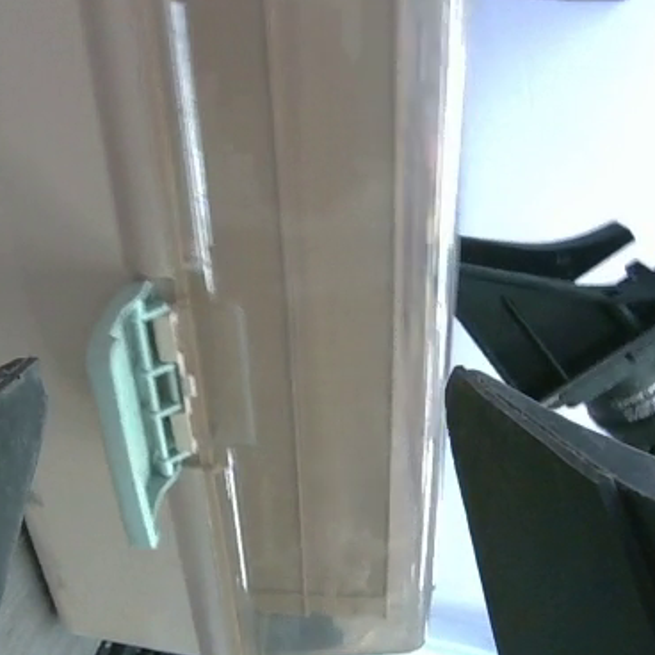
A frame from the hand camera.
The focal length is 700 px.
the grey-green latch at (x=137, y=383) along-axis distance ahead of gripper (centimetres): 5
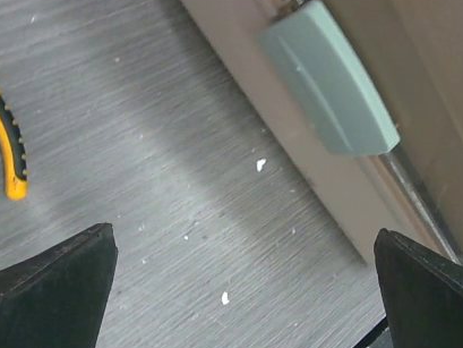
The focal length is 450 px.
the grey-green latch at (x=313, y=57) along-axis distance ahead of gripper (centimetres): 11
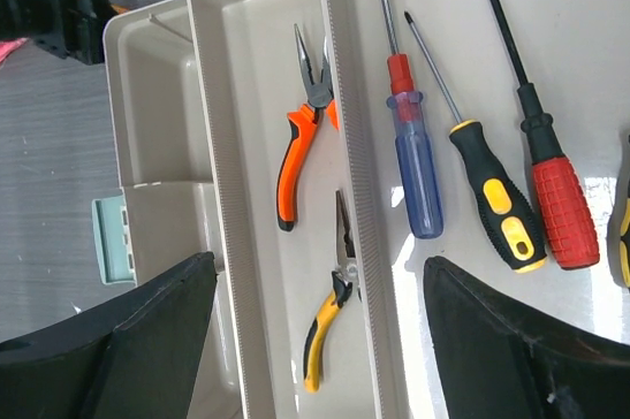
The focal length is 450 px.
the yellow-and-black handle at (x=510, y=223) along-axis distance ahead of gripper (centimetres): 6
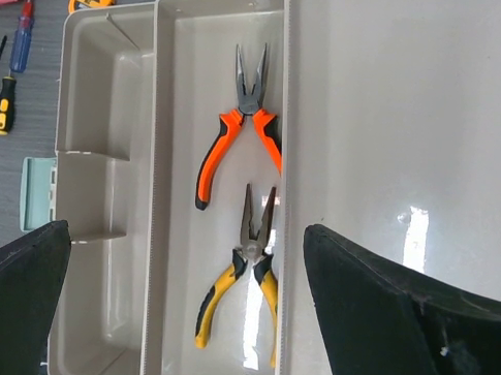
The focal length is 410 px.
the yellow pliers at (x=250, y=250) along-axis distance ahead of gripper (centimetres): 11
